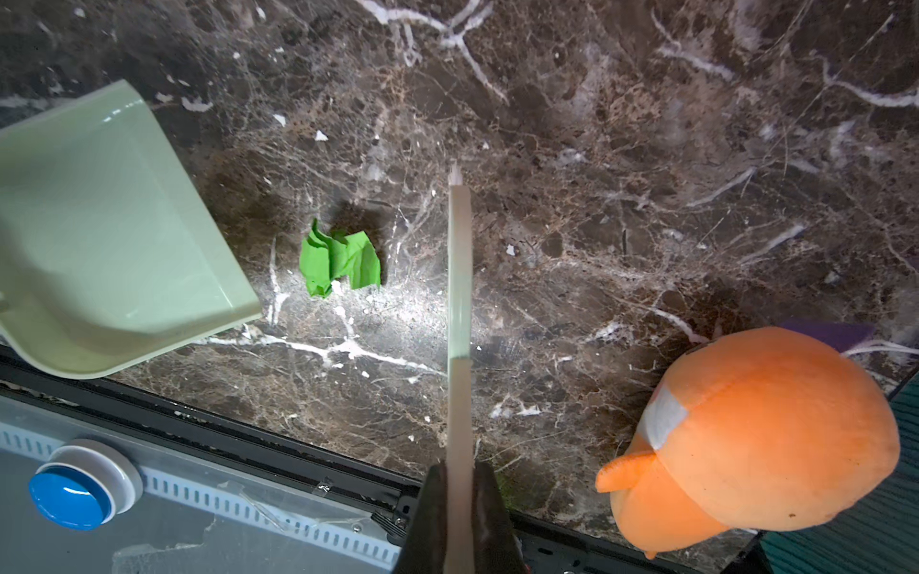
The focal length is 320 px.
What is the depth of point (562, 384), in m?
0.269
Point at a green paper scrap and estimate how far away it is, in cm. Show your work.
Location: (336, 256)
Opposite edges: (300, 263), (373, 245)
Size in the image = √((373 − 300)² + (263 − 245)²) = 75 px
True size ≈ 5.1 cm
Depth = focal length × true size ÷ size in the image = 320 × 5.1 ÷ 75 = 21.8 cm
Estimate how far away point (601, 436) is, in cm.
28.4
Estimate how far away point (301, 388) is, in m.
0.290
